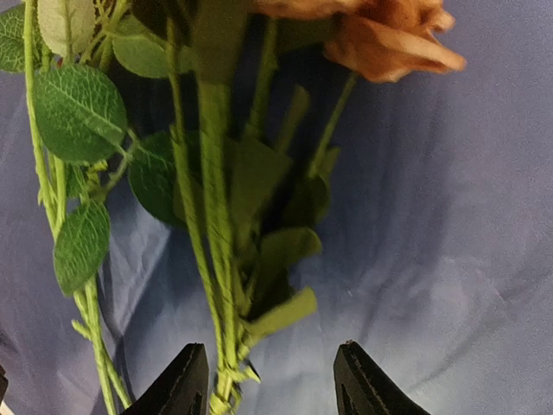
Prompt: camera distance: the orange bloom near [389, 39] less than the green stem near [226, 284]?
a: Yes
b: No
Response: a

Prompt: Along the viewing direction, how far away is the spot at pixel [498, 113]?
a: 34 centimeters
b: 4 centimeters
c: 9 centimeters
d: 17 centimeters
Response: c

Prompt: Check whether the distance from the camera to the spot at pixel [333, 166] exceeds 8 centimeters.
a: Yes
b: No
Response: a

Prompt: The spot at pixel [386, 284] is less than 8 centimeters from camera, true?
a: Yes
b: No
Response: b

